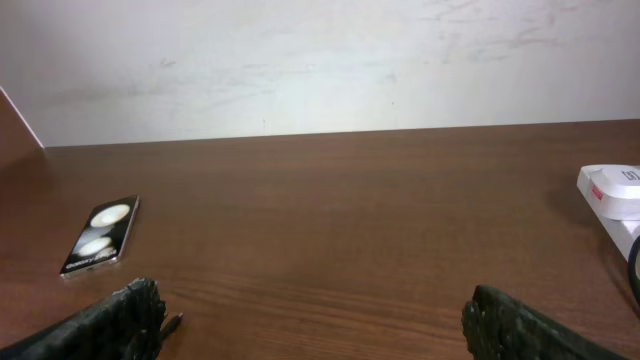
Along the approach axis only, how far from the fingertips to the phone at column 96, row 251? Reply in plain English. -> 26.7 centimetres ahead.
Work out how far left or right the phone at column 96, row 251 is from the claw. Reply in plain English. -> 28.9 centimetres to the left, approximately.
